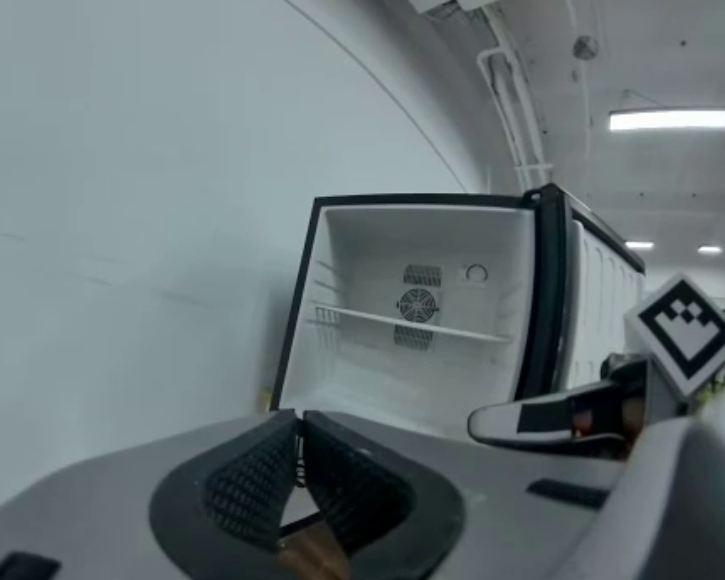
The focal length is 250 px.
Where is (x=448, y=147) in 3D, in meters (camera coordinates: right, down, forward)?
(0.635, -0.983, 1.665)

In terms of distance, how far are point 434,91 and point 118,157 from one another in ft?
6.347

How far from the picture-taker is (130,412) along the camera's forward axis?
1.302 feet

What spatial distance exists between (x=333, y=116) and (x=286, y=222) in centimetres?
48.3

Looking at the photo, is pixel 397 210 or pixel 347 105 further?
pixel 347 105

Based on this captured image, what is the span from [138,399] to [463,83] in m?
3.013

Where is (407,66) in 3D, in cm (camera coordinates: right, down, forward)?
(34.8, -133.5, 127.0)

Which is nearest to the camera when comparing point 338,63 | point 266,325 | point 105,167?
point 105,167

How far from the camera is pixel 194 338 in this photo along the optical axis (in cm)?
52.4

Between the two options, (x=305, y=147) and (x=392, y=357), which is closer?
(x=392, y=357)

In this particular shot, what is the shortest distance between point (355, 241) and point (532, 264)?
36.4cm

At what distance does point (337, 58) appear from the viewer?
2.742 feet

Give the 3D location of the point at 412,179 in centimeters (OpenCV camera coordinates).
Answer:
(27.9, -57.5, 129.3)

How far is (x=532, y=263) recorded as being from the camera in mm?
357

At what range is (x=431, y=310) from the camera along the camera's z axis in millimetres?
594

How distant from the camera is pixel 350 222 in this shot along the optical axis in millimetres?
515

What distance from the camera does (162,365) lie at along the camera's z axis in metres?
0.462

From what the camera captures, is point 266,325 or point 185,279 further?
point 266,325

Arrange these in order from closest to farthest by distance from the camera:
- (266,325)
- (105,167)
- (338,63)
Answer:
(105,167) < (266,325) < (338,63)

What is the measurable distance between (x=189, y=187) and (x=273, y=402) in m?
0.532

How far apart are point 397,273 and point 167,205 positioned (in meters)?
0.574

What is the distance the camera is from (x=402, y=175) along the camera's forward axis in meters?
1.215

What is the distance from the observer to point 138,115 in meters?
0.357
